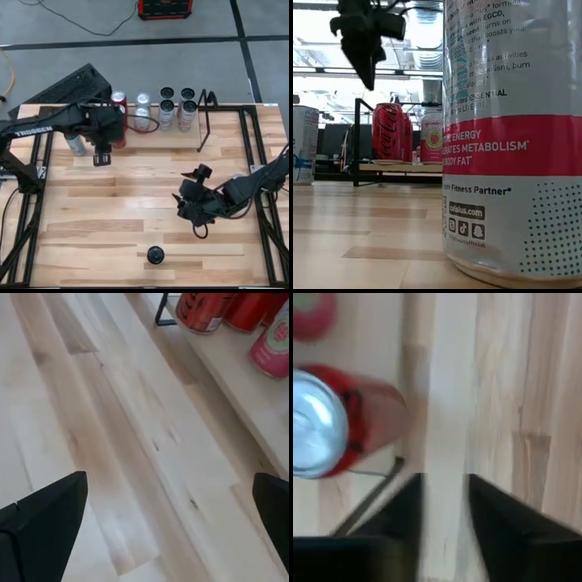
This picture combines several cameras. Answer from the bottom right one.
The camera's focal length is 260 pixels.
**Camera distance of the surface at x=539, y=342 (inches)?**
Somewhere near 9.2 in.

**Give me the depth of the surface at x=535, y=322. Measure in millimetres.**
That's 233 mm.

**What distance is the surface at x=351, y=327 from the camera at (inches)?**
It's about 9.1 in away.

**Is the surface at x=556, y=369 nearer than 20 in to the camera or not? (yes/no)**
Yes

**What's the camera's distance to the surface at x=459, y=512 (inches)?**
Around 10.2 in.

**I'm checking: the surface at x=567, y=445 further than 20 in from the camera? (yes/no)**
No

